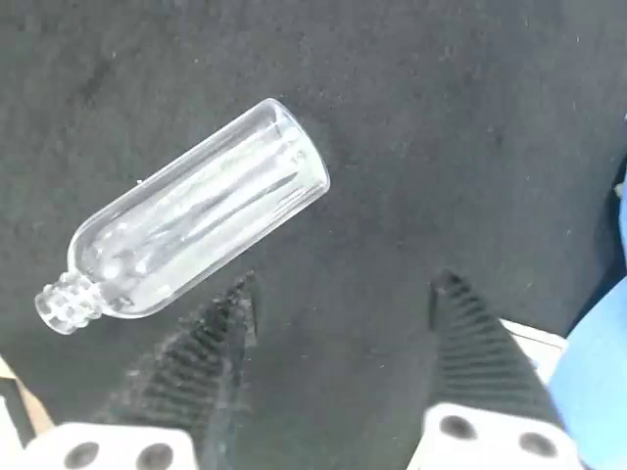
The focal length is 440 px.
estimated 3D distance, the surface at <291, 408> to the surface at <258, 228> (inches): 4.0
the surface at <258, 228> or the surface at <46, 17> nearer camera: surface at <46, 17>
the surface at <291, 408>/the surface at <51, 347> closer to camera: surface at <51, 347>
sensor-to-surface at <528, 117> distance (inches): 9.2
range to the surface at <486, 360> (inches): 3.8
